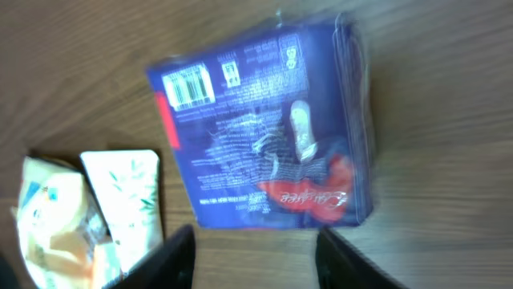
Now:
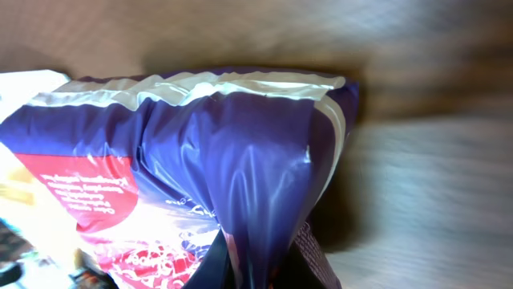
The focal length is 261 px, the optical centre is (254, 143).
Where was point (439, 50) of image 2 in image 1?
[437, 146]
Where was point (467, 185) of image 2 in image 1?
[454, 208]
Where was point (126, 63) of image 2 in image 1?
hidden
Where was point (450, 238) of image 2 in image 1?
[448, 239]
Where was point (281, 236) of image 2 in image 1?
moved
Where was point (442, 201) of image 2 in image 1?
[442, 218]
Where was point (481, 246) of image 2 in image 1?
[463, 240]
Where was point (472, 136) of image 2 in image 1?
[454, 184]
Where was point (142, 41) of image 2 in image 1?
hidden
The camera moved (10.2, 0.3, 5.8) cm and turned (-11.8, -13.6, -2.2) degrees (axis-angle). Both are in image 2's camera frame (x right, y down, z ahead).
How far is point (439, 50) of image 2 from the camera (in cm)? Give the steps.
In image 1: (437, 146)
Lens distortion: small
Corrected for the turn = (437, 146) rotated by (11.8, 13.6, 2.2) degrees = (556, 96)
Shift in x = 556 − 439 = 117 px
Pixels from centre = 556 − 254 = 302 px
Depth = (focal length × move right − pixels from centre × move ahead) / shift = (261 × 10.2 − 302 × 5.8) / 117 = (2662.2 − 1751.6) / 117 = 910.6 / 117 = 7.8 cm
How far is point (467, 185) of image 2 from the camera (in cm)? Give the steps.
In image 1: (454, 208)
Lens distortion: small
Corrected for the turn = (454, 208) rotated by (11.8, 13.6, 2.2) degrees = (563, 172)
Shift in x = 563 − 467 = 96 px
Pixels from centre = 563 − 254 = 309 px
Depth = (focal length × move right − pixels from centre × move ahead) / shift = (261 × 10.2 − 309 × 5.8) / 96 = (2662.2 − 1792.2) / 96 = 870 / 96 = 9.1 cm
